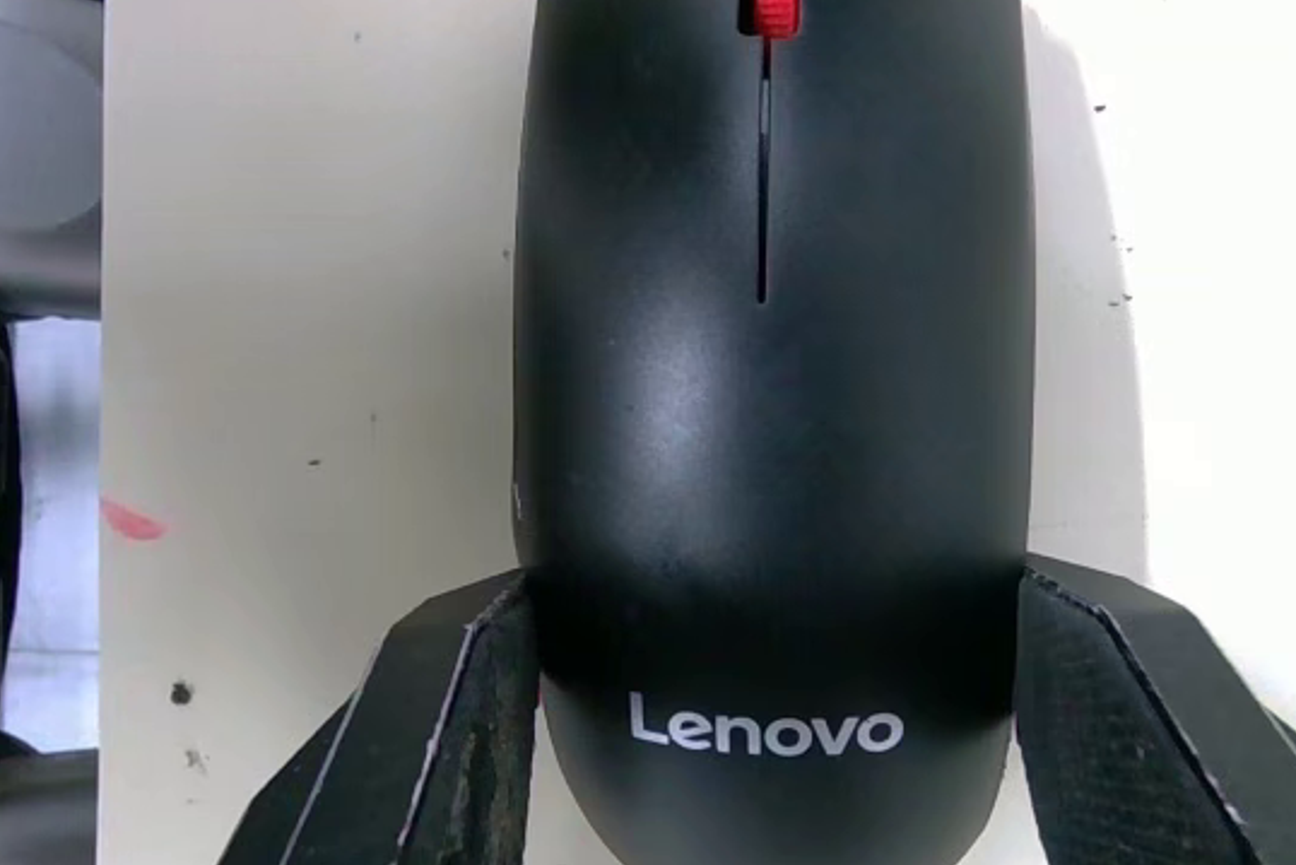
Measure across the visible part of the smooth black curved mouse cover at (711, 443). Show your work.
Physical span ≈ 5.3 cm
Edge pixels: (516, 443), (1029, 443)
Span in the image = 1029 - 516 = 513 px
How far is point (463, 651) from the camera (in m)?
0.074
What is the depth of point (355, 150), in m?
0.133
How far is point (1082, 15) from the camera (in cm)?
11.9
